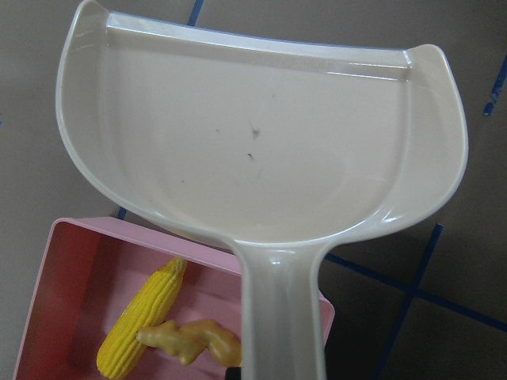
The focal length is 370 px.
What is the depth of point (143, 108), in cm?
23.3
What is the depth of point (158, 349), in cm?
47.0
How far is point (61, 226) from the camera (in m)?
0.40
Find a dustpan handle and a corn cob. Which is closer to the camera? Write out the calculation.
Dustpan handle: at (282, 344), depth ≈ 13.9 cm
Corn cob: at (120, 352), depth ≈ 43.5 cm
Comparison: 13.9 < 43.5
Closer to the camera: dustpan handle
